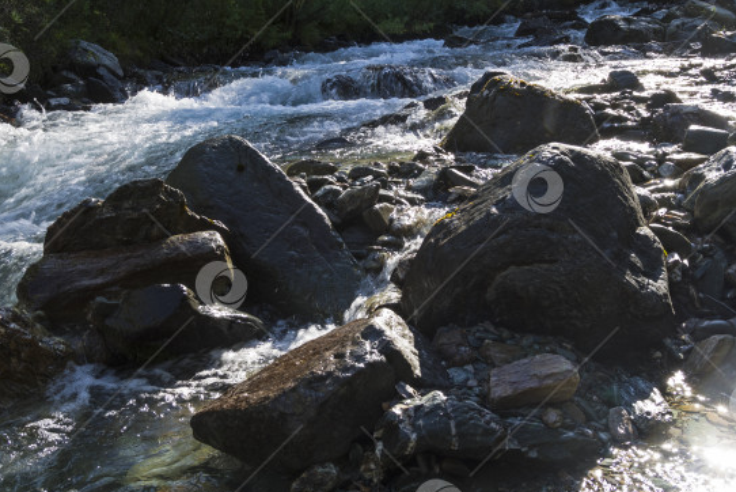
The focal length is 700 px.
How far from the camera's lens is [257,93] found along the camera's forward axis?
13.5m

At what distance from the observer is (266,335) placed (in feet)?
16.2

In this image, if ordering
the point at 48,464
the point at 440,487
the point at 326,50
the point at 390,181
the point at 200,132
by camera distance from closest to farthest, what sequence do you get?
the point at 440,487, the point at 48,464, the point at 390,181, the point at 200,132, the point at 326,50

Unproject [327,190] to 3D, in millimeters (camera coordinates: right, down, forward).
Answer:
(-381, -519, 6514)

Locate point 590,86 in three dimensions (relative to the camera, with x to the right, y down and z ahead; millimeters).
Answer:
(3406, -2477, 11005)

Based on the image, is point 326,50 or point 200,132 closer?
point 200,132

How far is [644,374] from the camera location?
154 inches

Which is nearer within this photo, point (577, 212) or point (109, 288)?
point (577, 212)

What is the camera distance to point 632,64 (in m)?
14.0

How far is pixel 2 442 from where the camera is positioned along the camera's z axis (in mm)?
3945

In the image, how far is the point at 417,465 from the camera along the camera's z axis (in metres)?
3.22

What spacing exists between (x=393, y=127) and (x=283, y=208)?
4.56 meters

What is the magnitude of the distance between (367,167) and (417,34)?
15.6 meters

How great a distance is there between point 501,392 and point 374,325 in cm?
71

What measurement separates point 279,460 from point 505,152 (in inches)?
217

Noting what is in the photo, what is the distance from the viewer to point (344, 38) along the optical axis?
66.7 ft

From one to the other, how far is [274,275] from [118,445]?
1.87m

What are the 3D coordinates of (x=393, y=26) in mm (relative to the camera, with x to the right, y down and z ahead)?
(773, -6836, 21471)

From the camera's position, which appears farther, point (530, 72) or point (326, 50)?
point (326, 50)

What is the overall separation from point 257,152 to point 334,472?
11.1 feet

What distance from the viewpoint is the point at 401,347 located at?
3627mm

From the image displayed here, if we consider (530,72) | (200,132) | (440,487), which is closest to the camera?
(440,487)

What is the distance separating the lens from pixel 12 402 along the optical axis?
4.32 m
